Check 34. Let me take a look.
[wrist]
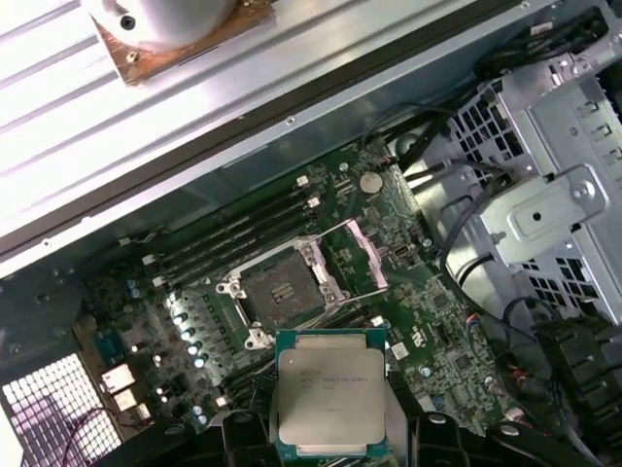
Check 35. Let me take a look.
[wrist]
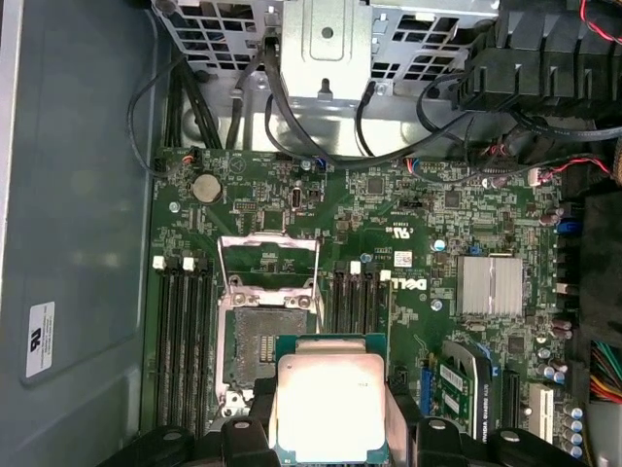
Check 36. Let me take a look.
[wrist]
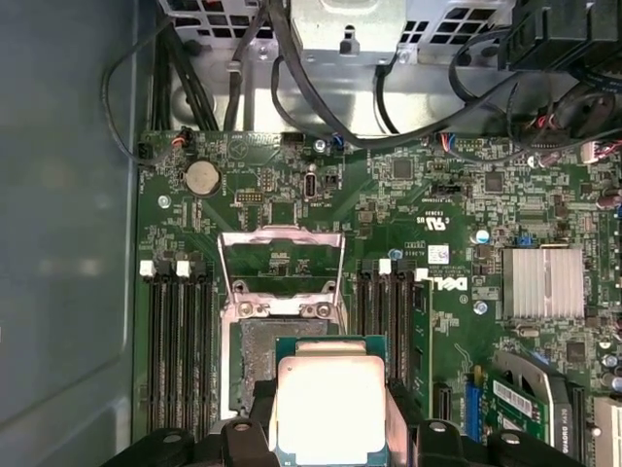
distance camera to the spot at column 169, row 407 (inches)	9.0
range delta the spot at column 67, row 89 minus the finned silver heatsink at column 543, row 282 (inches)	-2.4
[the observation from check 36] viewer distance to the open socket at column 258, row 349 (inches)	9.0
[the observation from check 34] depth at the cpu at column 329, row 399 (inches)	6.0
